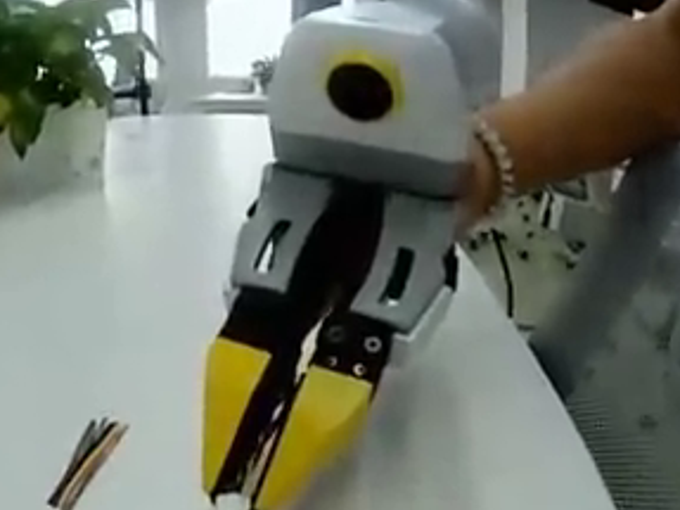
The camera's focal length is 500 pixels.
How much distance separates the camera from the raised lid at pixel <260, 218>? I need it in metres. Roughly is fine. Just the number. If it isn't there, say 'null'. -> null
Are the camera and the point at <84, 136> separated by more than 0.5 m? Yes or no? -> yes
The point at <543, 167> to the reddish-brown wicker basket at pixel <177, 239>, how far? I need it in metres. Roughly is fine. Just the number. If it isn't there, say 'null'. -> null
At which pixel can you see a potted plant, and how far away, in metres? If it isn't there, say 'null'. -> <10, 67>, 0.51 m
